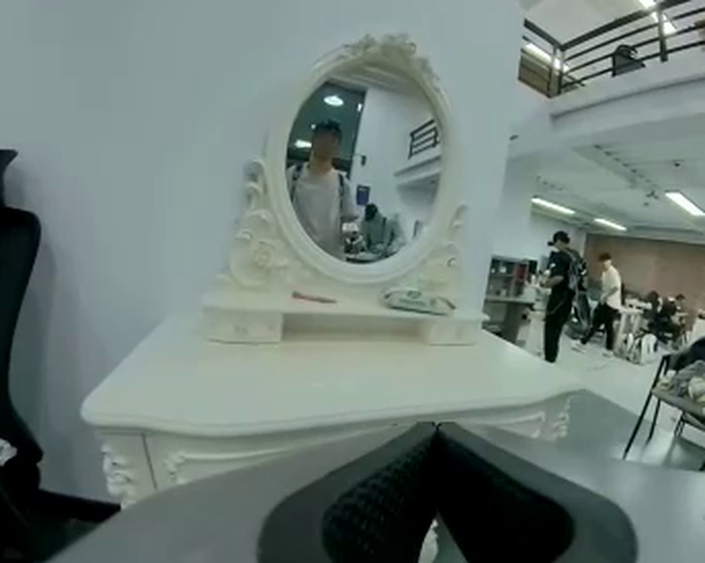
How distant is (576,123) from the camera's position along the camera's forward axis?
2345 millimetres

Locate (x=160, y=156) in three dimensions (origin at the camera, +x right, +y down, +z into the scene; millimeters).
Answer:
(-465, -288, 687)

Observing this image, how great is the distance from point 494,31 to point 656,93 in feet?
7.039

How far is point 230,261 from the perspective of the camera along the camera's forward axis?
2.484 ft

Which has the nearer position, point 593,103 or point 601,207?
point 593,103

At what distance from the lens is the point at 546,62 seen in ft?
8.568

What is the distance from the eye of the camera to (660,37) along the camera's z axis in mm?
1408

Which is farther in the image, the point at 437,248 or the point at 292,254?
the point at 437,248

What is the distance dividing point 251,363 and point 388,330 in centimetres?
36.0

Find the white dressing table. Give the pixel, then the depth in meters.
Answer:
[322,396], 0.517 meters

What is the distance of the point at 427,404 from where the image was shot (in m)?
0.507

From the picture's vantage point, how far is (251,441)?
41.9 centimetres

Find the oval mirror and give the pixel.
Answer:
(347, 170)

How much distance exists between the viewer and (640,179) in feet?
10.007

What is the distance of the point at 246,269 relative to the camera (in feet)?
2.512

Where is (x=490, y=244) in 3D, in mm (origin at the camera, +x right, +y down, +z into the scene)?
(450, -124, 941)

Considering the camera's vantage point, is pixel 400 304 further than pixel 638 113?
No

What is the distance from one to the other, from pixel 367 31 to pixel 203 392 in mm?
918

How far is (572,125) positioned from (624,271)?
380.5cm
